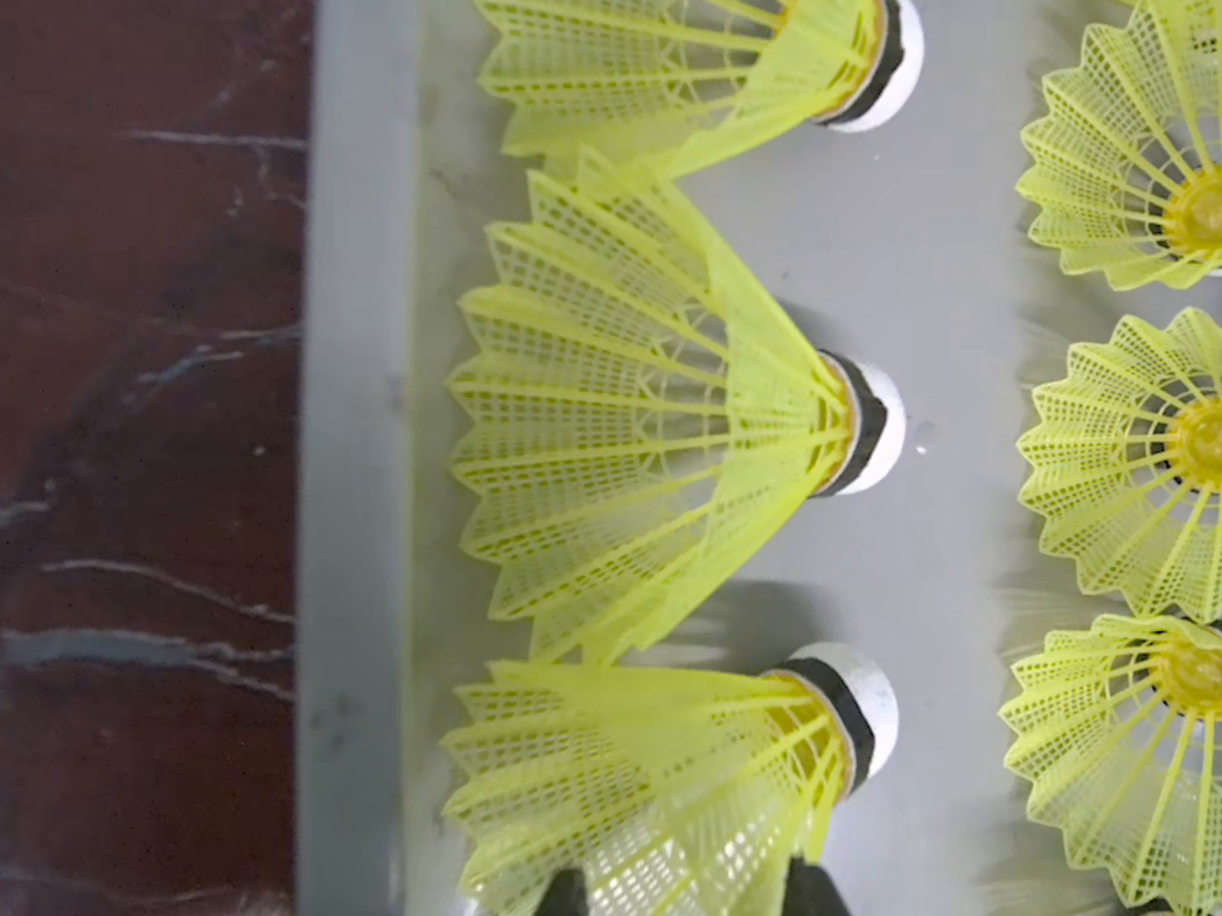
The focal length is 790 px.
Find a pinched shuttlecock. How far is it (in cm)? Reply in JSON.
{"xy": [1182, 446], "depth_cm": 21.3}
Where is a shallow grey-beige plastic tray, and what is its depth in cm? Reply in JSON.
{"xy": [879, 222], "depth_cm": 17.3}
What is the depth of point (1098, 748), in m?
0.20
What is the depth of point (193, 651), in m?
0.12
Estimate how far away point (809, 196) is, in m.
0.16
